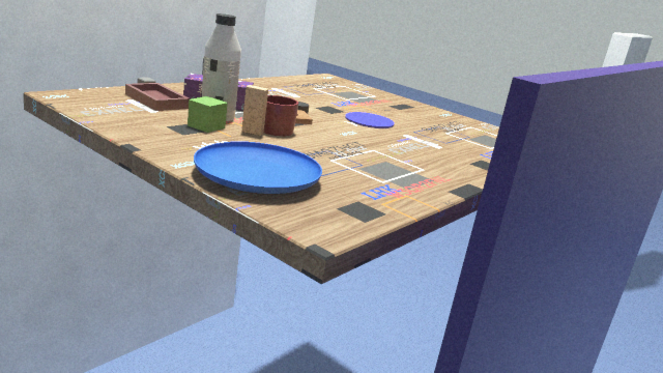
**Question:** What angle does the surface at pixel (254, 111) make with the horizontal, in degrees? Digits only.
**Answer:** 90

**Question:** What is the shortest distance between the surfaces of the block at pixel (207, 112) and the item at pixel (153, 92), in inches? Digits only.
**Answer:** 3

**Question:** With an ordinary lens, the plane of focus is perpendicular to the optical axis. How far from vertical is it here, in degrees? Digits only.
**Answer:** 21

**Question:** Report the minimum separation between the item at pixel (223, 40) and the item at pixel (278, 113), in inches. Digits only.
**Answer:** 2

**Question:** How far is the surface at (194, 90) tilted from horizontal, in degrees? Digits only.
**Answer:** 90

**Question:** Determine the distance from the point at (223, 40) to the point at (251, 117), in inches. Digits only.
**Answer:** 5

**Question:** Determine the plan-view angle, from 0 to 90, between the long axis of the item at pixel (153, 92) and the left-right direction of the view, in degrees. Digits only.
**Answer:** 46

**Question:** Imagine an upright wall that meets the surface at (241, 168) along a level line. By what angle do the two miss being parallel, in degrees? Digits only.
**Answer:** 90

